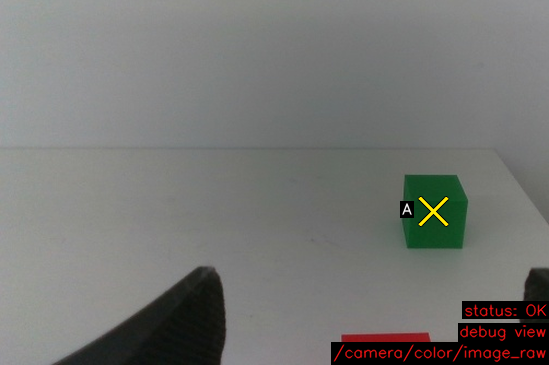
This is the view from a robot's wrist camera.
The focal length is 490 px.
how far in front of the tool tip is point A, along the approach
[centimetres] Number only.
29.4
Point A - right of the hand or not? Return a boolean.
true
